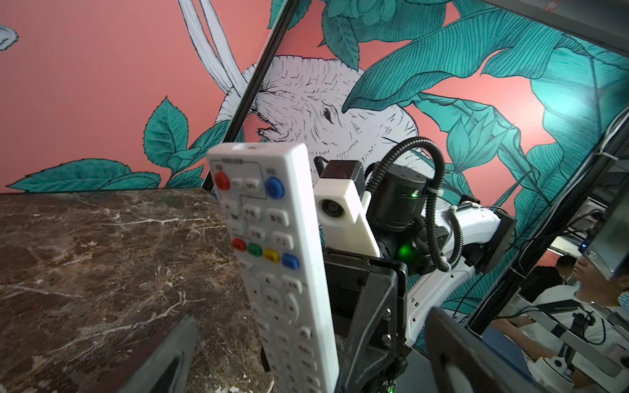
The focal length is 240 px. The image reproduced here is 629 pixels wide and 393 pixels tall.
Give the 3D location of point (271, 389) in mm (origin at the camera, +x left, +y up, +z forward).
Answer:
(75, -309, 425)

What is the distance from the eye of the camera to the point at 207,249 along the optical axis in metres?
0.638

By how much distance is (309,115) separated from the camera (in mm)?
857

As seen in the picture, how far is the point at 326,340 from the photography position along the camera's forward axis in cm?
12.5

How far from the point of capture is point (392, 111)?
76.6cm

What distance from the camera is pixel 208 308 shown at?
0.488m

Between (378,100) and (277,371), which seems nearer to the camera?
(277,371)

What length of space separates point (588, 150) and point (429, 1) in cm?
57.7

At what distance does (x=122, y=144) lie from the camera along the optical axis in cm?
62.6

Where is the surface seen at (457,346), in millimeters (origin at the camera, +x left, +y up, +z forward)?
(-46, -44, 80)

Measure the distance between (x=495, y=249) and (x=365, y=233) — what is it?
0.379m

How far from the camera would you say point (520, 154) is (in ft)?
2.223

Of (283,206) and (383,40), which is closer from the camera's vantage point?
(283,206)

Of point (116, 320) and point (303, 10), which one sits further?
point (303, 10)

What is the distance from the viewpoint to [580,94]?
622mm

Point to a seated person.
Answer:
(593,291)

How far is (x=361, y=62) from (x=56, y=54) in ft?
2.502

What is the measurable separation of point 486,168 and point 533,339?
0.949 m
